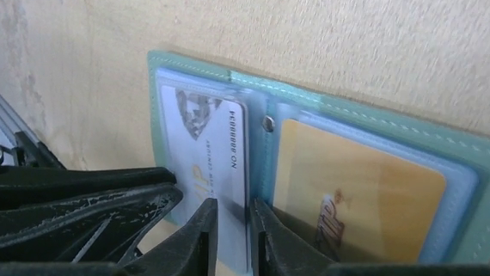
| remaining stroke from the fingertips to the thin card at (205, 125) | 0.03 m. |
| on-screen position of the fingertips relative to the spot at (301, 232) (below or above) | Above. |
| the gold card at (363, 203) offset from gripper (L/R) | Right by 0.04 m. |
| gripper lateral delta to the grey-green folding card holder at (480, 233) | Right by 0.07 m. |
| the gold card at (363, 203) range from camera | 0.11 m. |
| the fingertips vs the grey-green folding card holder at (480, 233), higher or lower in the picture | Higher. |
